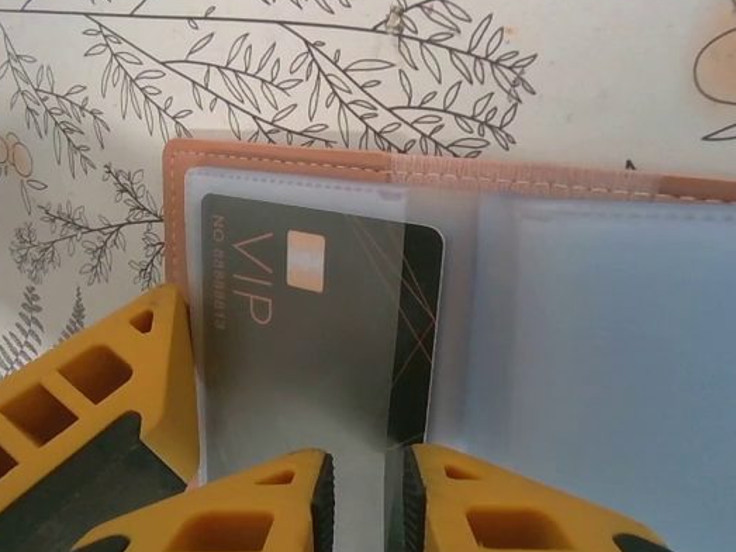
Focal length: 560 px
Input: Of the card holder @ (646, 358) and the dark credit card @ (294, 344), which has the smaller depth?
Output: card holder
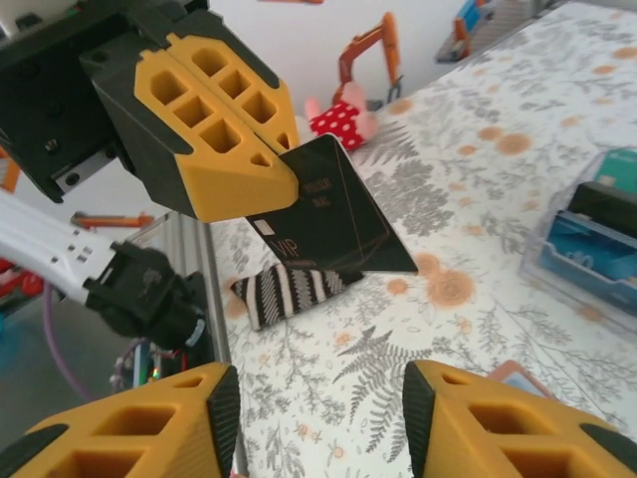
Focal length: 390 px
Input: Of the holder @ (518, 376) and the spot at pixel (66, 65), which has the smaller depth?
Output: spot at pixel (66, 65)
